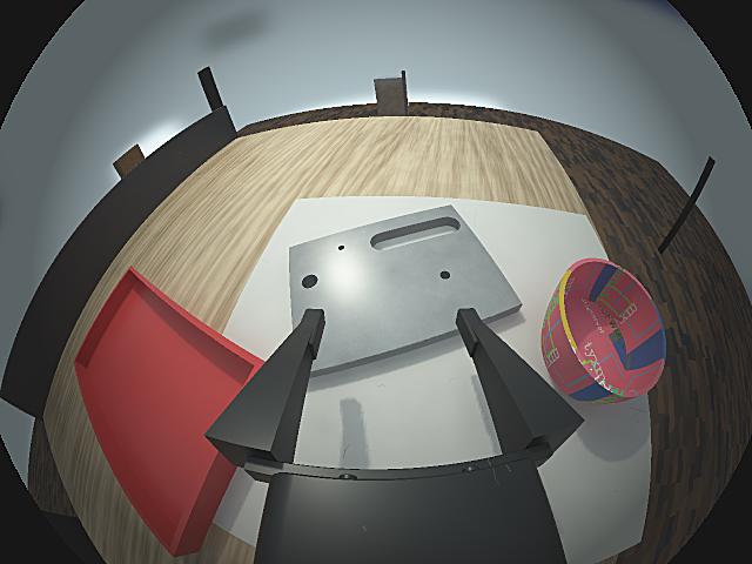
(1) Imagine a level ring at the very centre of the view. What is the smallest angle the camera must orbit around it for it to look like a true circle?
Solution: 38°
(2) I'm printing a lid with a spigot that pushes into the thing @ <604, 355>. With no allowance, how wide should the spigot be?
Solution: 4 inches
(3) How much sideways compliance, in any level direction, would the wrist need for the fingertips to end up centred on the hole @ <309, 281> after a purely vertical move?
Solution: 3 inches
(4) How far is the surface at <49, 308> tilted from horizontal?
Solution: 90°
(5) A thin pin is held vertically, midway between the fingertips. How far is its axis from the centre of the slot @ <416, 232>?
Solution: 4 inches
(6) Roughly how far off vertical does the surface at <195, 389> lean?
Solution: 90°
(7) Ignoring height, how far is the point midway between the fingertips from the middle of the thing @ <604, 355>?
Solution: 6 inches
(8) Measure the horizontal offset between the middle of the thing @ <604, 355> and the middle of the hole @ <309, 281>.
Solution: 9 inches
